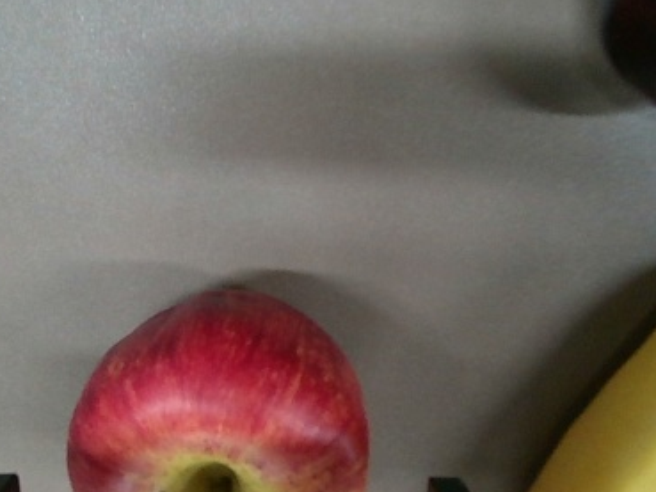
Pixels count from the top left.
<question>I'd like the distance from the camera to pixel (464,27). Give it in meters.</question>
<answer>0.185 m.</answer>
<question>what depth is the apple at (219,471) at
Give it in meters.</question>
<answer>0.155 m.</answer>
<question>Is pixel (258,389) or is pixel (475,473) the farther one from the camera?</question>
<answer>Pixel (475,473).</answer>
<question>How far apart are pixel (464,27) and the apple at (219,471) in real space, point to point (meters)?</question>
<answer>0.128 m.</answer>
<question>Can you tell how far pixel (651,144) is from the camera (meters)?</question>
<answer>0.193 m.</answer>
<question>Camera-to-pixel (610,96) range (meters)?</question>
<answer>0.190 m.</answer>
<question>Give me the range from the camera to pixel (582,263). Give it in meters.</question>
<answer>0.200 m.</answer>
